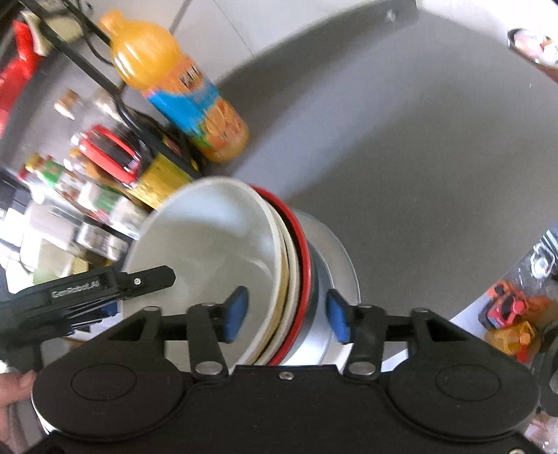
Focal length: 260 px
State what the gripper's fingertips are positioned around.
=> They are positioned around the rims of the nested bowls.
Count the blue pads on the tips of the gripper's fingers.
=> There are two blue pads.
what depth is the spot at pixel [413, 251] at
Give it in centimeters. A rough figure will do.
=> Roughly 24 cm.
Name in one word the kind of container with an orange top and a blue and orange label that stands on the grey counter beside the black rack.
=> Bottle
